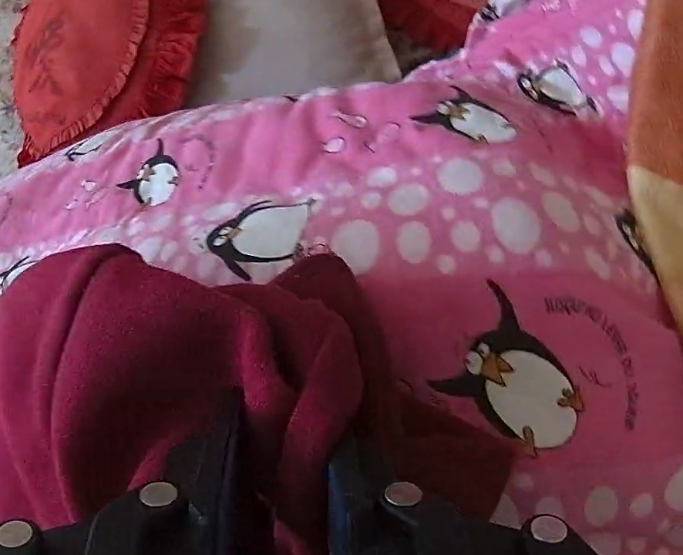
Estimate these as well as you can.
The image puts the surface at (x=261, y=206) at a depth of 22.1 cm.
The surface at (x=517, y=152) is at a depth of 20.1 cm.
The surface at (x=291, y=69) sits 53.7 cm from the camera.
As far as I can tell, the surface at (x=412, y=166) is 20.6 cm from the camera.
From the lens, the surface at (x=621, y=28) is about 22.1 cm away.
The distance between the camera and the surface at (x=354, y=203) comes out to 19.8 cm.
The camera is separated from the surface at (x=479, y=123) by 22.0 cm.
